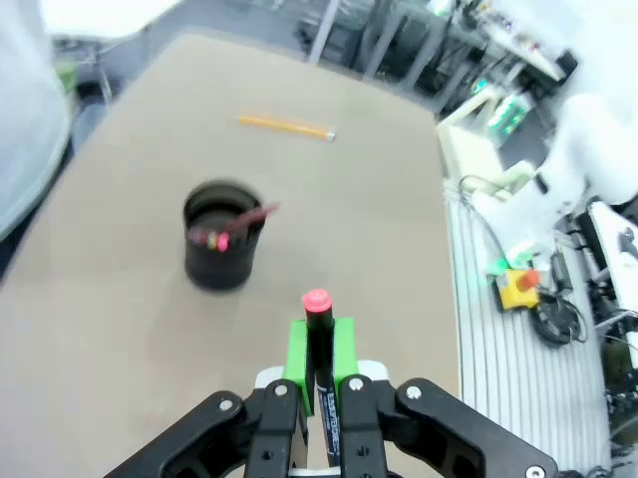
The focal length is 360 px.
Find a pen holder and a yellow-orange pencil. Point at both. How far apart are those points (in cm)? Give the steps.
Pen holder: at (215, 201), depth ≈ 37.9 cm
Yellow-orange pencil: at (326, 134), depth ≈ 61.0 cm
Offset across the image ≈ 19.1 cm
Depth offset = 61.0 − 37.9 = 23.1 cm
Straight-line distance = √(offset across the image² + depth offset²) = √(19.1² + 23.1²) = 30.0 cm
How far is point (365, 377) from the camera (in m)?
0.106
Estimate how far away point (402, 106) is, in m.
0.749
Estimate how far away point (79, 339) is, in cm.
33.0
